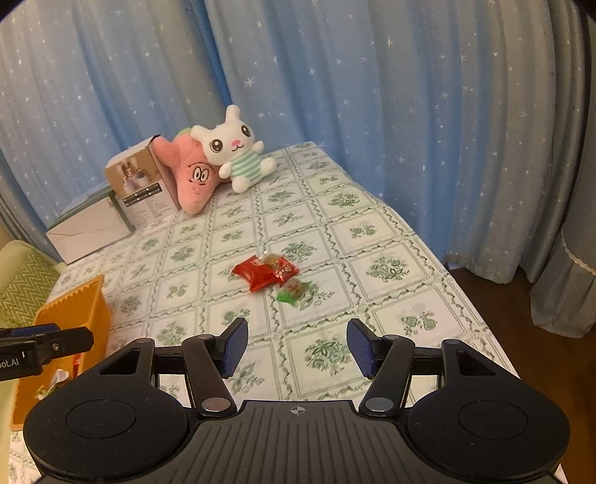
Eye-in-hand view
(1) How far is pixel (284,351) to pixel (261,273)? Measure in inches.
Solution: roughly 4.7 inches
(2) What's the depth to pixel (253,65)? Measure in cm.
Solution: roughly 60.4 centimeters
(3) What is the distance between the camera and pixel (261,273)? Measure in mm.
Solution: roughly 378 millimeters
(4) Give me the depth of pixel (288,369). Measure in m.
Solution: roughly 0.281 meters
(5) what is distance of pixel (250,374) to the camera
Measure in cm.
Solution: roughly 28.7 centimeters
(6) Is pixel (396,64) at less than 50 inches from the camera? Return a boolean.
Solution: true
